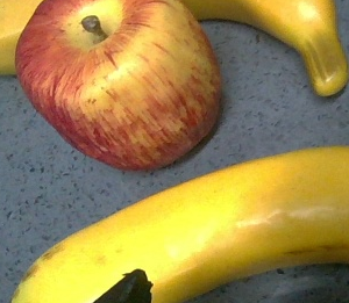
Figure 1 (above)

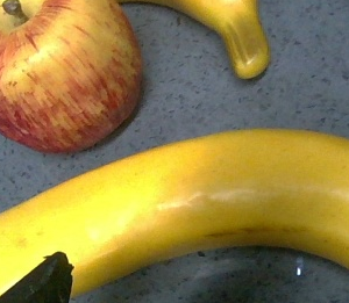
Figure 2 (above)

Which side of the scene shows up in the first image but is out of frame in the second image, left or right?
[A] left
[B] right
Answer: [A]
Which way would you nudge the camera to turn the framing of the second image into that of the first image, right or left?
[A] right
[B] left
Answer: [B]
